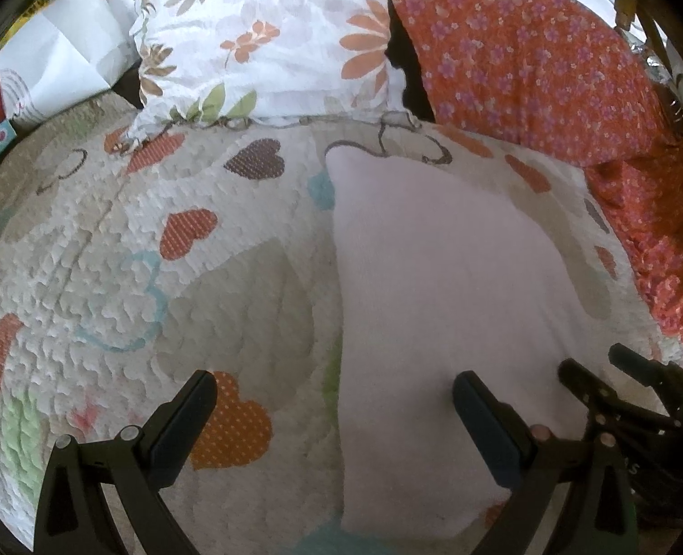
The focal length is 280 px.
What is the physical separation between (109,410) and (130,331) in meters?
0.061

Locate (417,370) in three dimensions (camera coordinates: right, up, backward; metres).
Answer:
(0.034, -0.041, -0.118)

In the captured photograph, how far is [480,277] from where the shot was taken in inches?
6.23

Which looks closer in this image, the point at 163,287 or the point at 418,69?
the point at 163,287

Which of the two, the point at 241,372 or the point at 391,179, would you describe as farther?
the point at 391,179

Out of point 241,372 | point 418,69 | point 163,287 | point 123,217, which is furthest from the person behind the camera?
point 418,69

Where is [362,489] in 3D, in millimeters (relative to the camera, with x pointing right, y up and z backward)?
(10, -92, -95)

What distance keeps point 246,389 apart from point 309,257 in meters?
0.107

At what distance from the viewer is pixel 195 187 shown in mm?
250

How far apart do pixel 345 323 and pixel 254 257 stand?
0.355 ft

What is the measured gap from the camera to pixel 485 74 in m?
0.337

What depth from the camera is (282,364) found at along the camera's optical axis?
6.43 inches

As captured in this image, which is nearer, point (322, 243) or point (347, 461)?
point (347, 461)

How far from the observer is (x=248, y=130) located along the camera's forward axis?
0.311 m

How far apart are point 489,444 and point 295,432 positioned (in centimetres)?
10.8

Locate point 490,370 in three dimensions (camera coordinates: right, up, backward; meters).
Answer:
(0.077, -0.047, -0.123)

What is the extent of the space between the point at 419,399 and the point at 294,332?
0.094 meters

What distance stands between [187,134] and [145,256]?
0.691 feet

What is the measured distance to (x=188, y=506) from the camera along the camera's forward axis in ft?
0.323

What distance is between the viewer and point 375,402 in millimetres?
110

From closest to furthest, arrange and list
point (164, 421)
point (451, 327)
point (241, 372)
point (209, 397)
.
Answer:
point (164, 421) → point (209, 397) → point (451, 327) → point (241, 372)

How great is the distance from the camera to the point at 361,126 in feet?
1.103

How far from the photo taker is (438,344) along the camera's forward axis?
0.412ft
